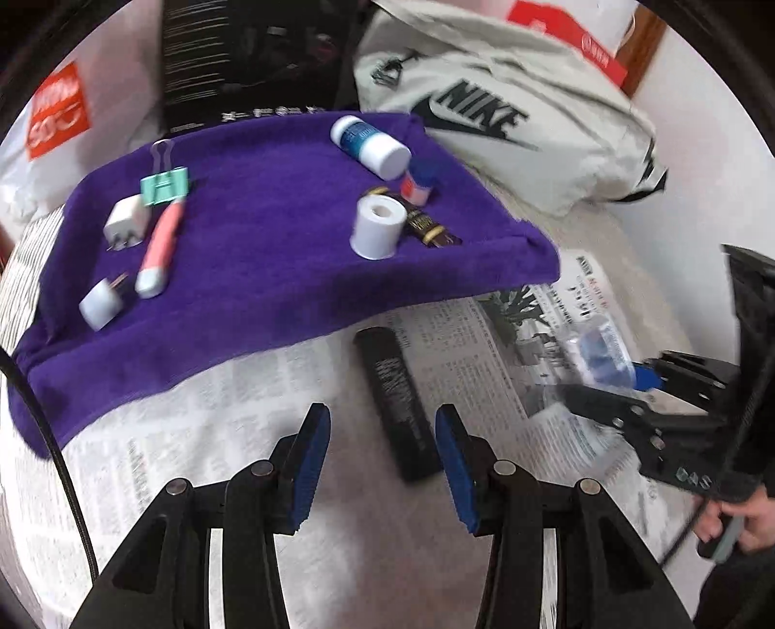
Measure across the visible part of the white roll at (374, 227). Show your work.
Physical size ≈ 2.8 cm
Edge pixels: (354, 223), (401, 233)
Size in pixels = √((401 − 354)² + (233 − 223)²) = 48 px
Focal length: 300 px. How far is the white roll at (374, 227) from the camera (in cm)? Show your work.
Distance = focal length × physical size ÷ size in pixels = 300 × 2.8 ÷ 48 = 17.5 cm
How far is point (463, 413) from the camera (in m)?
0.150
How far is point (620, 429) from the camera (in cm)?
10.1
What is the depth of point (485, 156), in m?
0.260
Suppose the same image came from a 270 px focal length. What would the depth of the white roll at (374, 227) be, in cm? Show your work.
Distance = focal length × physical size ÷ size in pixels = 270 × 2.8 ÷ 48 = 15.8 cm
